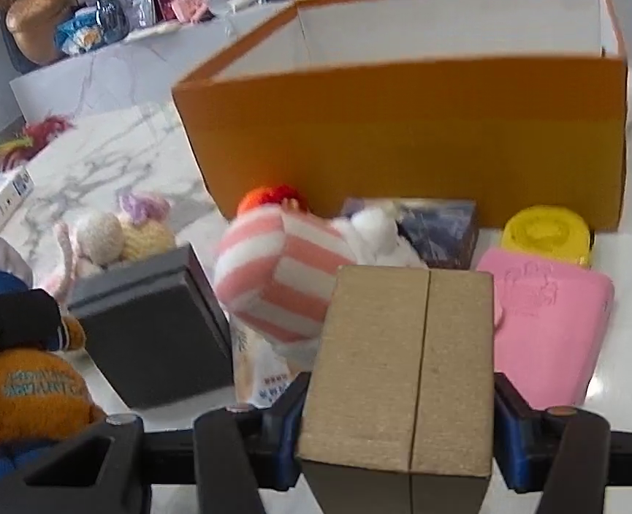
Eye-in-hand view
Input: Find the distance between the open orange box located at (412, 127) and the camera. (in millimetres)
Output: 289 mm
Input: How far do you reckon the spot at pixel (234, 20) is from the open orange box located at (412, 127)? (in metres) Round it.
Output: 1.51 m
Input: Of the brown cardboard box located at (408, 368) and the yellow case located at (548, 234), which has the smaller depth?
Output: the brown cardboard box
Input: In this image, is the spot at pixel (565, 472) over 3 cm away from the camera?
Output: yes
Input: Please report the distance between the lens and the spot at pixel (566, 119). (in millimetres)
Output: 248 mm
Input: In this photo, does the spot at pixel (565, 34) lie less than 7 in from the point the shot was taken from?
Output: no
